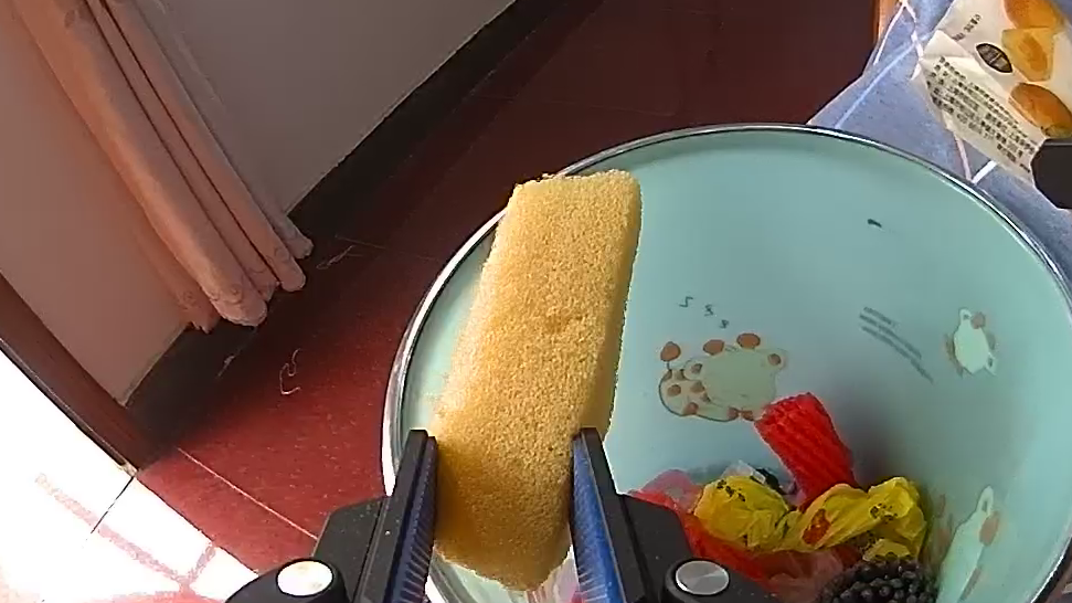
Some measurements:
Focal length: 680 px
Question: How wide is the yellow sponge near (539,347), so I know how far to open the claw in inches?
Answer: 1.3 inches.

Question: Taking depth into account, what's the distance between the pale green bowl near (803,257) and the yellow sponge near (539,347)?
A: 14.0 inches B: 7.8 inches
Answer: B

